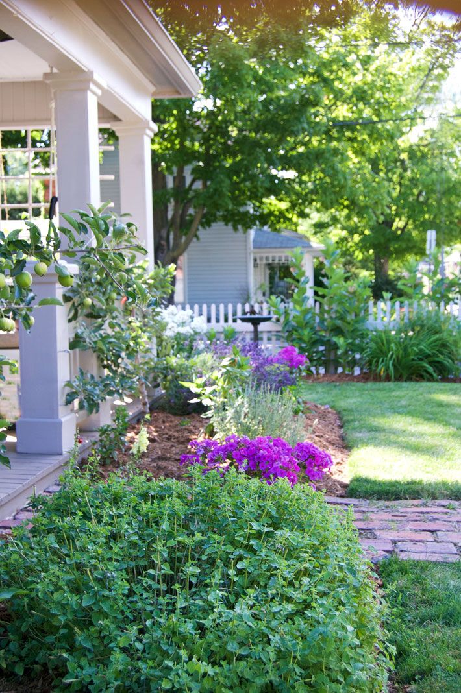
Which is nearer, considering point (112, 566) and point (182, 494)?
point (112, 566)

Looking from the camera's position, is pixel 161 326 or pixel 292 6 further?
pixel 161 326

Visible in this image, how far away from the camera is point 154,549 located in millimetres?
2307

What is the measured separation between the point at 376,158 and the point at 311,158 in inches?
239

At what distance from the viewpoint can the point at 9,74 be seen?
6.57 metres

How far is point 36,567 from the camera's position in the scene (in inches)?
86.4

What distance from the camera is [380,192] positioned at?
1656 centimetres

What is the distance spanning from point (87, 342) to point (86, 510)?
6.85ft

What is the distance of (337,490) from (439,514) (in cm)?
66

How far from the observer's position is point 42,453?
426 cm

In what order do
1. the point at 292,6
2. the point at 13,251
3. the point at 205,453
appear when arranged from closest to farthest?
the point at 292,6 → the point at 13,251 → the point at 205,453

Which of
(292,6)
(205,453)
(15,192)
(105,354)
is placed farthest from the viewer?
(15,192)

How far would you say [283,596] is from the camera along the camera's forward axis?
215 cm

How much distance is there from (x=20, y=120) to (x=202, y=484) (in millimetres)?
5888

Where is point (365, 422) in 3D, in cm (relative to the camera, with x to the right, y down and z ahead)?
(118, 66, 604)

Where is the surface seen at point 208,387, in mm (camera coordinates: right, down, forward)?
(-169, 311, 5211)

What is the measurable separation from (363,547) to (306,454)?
865 mm

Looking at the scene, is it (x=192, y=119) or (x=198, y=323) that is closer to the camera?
(x=198, y=323)

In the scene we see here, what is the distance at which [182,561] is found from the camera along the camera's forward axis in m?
2.33

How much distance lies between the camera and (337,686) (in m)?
1.74

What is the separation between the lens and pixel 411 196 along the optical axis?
2306 centimetres

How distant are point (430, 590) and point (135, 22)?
13.1 ft

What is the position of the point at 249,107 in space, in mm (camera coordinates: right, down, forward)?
(399, -4983, 14406)
